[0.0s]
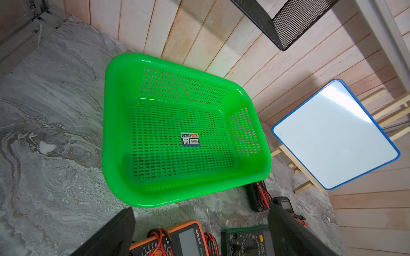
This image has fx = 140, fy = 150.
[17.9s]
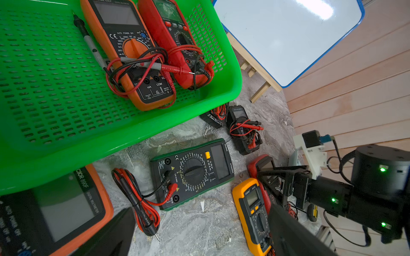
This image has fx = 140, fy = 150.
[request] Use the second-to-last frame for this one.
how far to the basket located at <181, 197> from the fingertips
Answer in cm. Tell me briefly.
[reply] 13.6 centimetres away.
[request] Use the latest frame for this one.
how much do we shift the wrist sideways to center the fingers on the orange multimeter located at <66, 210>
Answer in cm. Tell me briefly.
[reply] Probably 13.0 centimetres to the left.
